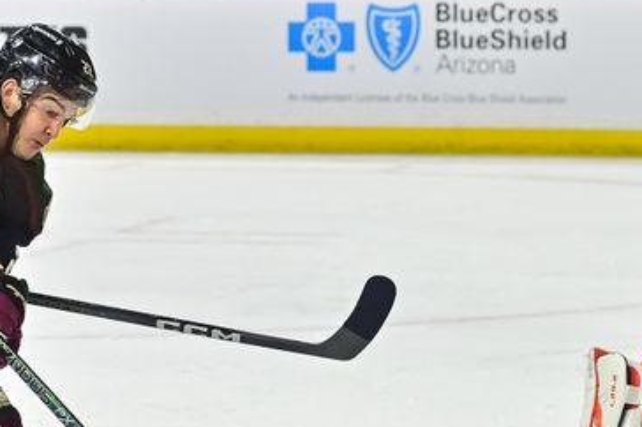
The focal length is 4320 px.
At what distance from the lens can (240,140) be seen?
63.7ft

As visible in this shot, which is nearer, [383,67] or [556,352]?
[556,352]

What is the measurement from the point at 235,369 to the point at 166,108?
30.8 feet

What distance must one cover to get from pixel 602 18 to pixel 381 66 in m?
1.01

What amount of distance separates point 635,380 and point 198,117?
40.9ft

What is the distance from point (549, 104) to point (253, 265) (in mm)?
5871

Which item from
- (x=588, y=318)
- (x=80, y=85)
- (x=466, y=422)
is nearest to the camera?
(x=80, y=85)

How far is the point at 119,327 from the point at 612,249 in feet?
9.51

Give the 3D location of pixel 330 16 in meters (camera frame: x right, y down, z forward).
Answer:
(0.04, -0.87, 19.09)

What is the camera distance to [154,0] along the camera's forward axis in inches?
763

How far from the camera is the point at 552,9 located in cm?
1874

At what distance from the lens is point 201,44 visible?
19352 millimetres

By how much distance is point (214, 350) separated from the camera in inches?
414

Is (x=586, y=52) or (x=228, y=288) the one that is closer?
(x=228, y=288)

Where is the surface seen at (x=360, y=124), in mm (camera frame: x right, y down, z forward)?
(175, -393, 19068)

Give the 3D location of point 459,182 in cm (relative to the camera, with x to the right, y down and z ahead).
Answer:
(55, -12, 1707)

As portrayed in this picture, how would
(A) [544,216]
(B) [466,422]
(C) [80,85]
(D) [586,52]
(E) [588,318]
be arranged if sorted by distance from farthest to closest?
(D) [586,52]
(A) [544,216]
(E) [588,318]
(B) [466,422]
(C) [80,85]

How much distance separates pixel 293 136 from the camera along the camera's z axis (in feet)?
63.1

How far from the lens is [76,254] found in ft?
45.1

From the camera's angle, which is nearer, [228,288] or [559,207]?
[228,288]

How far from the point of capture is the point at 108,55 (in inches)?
764

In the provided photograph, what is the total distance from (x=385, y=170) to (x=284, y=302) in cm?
605

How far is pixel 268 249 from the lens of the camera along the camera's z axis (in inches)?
541
